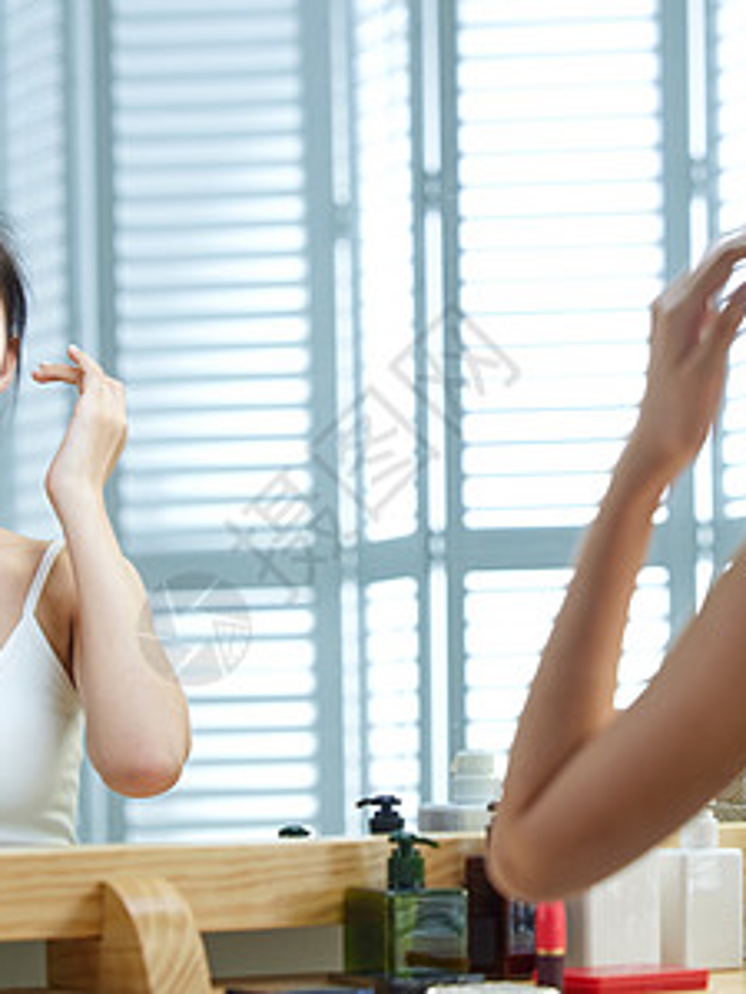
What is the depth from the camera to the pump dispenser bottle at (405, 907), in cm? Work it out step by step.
Opposite edges: (393, 796), (393, 982)
Real size parallel to the image plane ≈ 14.7 cm
Apparent size = 982 − 796 = 186 px
Focal length ≈ 3460 px
Distance from the camera = focal length × real size / apparent size = 3460 × 14.7 / 186 = 273.5 cm
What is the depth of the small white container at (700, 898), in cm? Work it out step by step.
Opposite edges: (708, 808), (714, 970)
Real size parallel to the image plane ≈ 13.3 cm
Apparent size = √((714 − 708)² + (970 − 808)²) = 162 px
Distance from the camera = focal length × real size / apparent size = 3460 × 13.3 / 162 = 284.1 cm
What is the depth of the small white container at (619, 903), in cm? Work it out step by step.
Opposite edges: (650, 852), (650, 967)
Real size parallel to the image plane ≈ 9.2 cm
Apparent size = 967 − 852 = 115 px
Distance from the camera = focal length × real size / apparent size = 3460 × 9.2 / 115 = 276.8 cm
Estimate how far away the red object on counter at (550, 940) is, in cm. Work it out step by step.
Opposite edges: (550, 901), (551, 987)
Real size parallel to the image plane ≈ 6.8 cm
Apparent size = √((551 − 550)² + (987 − 901)²) = 86 px
Distance from the camera = focal length × real size / apparent size = 3460 × 6.8 / 86 = 273.6 cm
